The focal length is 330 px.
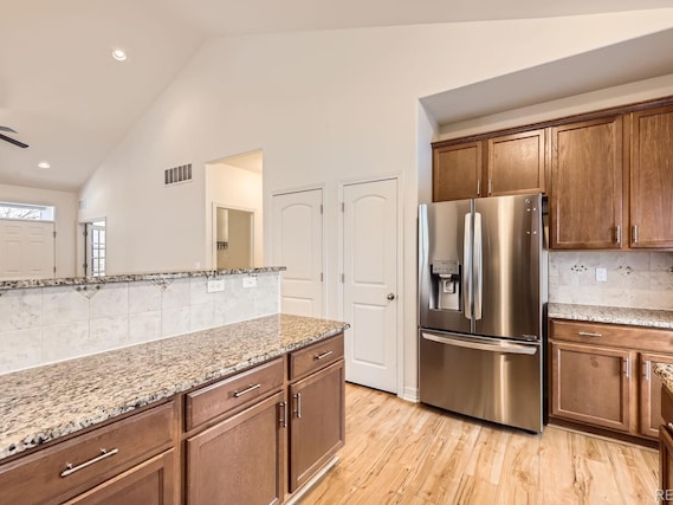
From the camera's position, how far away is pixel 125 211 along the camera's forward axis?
618 centimetres

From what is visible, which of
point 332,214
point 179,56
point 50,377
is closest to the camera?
point 50,377

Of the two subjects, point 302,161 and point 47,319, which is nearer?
point 47,319

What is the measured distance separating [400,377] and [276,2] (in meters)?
3.65

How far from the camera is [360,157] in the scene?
3265 millimetres

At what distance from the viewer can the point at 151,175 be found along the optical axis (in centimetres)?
573

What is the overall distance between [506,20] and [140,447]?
133 inches

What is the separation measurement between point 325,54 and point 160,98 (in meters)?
3.54

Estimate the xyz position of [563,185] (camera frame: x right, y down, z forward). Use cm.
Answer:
(178, -53, 248)

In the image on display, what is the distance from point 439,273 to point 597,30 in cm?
198

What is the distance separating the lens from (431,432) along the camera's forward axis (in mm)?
2383

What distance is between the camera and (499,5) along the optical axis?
7.55ft

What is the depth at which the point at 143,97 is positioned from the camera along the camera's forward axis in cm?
553

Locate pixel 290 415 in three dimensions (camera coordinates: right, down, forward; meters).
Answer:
(-0.22, 0.78, 1.59)

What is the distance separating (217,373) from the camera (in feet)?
4.07

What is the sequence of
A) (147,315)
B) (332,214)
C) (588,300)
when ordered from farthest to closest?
(332,214), (588,300), (147,315)

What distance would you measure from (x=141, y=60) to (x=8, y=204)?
177 inches

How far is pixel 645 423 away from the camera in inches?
79.8

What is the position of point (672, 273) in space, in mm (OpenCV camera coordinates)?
(2563, 163, 2377)

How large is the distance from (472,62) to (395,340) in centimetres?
246

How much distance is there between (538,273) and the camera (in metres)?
2.21

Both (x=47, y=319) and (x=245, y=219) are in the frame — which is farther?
(x=245, y=219)

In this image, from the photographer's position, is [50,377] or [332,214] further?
[332,214]
